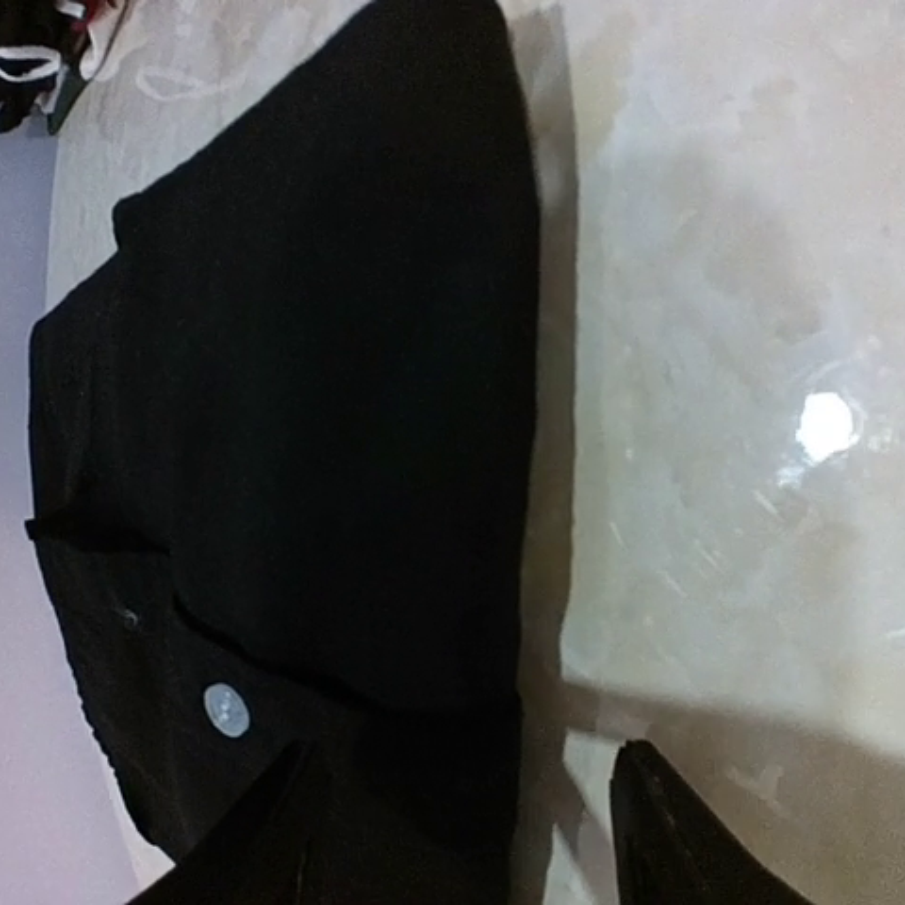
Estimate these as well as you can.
- If this photo were rotated a quarter turn clockwise, which part would the small pale button at 227,707 end up in, top or bottom?
- Top
- Suppose the image is cut down the middle and the two halves trade places. Would the small pale button at 227,707 then sit in the right-hand half?
- Yes
- Would the centre of the photo get closer to the black garment at 285,391 if the black garment at 285,391 were nudged slightly leftward?
- No
